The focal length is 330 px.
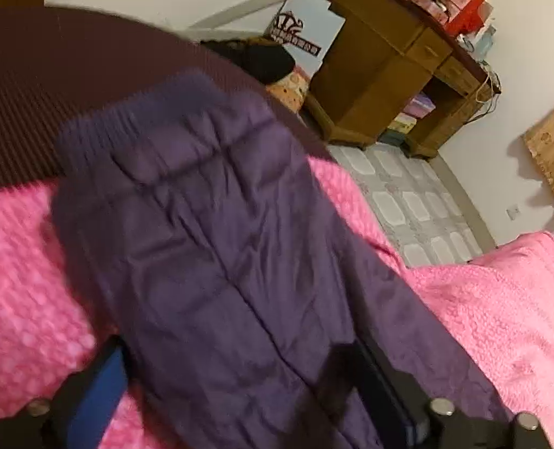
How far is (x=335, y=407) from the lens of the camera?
95 millimetres

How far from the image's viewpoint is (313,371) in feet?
0.32

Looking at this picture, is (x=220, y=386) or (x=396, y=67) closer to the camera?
(x=220, y=386)

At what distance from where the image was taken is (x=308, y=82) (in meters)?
1.33

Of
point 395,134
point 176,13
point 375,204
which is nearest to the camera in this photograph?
point 176,13

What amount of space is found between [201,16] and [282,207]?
4.573ft

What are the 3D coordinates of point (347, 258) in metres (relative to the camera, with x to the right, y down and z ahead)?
(0.027, 0.013, 0.124)

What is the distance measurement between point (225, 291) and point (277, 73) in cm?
127.3

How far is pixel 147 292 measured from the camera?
8.7cm

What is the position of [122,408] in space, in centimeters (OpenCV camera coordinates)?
(-4.7, 5.7, 8.2)

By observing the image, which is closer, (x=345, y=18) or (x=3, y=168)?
(x=3, y=168)

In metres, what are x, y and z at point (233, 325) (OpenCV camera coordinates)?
(-0.012, 0.029, 0.090)

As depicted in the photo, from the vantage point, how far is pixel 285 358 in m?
0.10

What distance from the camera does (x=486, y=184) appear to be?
6.008 feet

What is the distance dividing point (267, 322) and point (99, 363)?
51 millimetres

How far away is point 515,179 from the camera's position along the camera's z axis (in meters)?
1.67

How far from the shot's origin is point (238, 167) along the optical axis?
116 millimetres

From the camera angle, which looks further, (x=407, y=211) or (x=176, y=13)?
(x=407, y=211)

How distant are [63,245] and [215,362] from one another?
66mm

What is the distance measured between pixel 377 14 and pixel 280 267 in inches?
54.55

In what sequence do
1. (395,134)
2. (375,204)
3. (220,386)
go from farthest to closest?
(395,134)
(375,204)
(220,386)

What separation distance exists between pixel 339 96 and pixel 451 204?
3.689 feet

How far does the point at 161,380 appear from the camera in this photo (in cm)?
8.4
